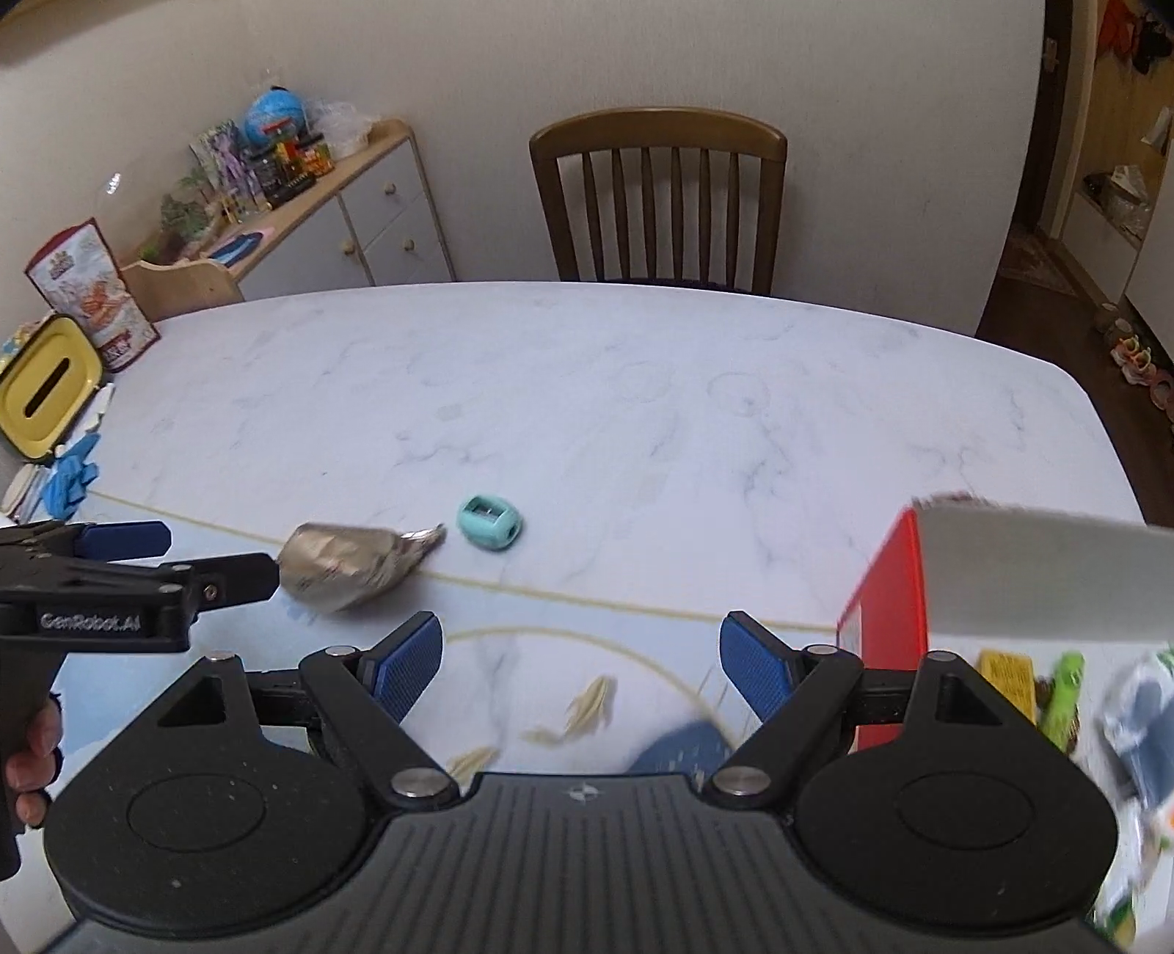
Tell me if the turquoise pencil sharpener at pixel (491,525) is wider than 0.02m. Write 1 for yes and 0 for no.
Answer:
1
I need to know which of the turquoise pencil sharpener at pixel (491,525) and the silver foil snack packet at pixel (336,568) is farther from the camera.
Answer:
the turquoise pencil sharpener
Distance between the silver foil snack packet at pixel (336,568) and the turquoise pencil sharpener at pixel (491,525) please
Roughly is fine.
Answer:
0.09m
